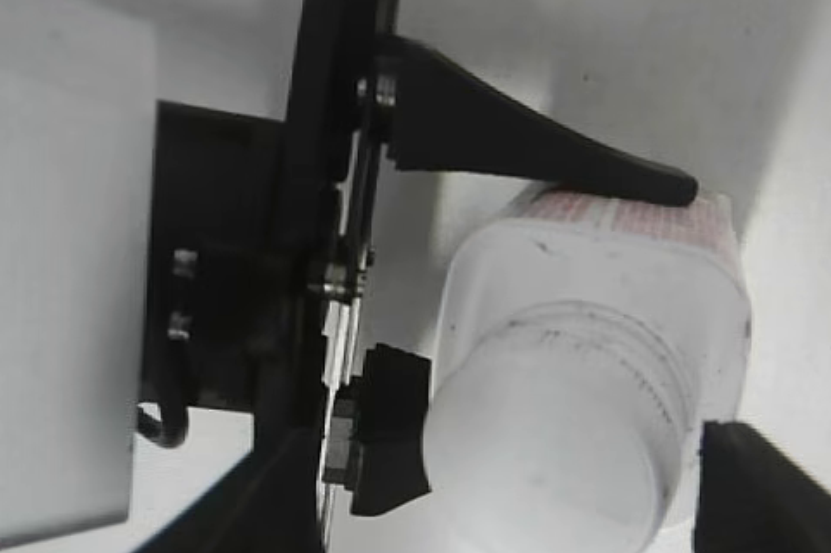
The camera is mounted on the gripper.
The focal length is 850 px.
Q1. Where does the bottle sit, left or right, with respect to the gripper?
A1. Right

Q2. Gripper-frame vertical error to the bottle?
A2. Up: 17 mm

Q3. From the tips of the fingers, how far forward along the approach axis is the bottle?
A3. Around 19 mm

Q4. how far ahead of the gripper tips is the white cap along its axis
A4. Around 5 mm

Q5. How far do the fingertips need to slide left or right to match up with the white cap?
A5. Right: 7 mm

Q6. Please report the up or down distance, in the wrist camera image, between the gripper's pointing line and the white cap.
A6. Up: 7 mm

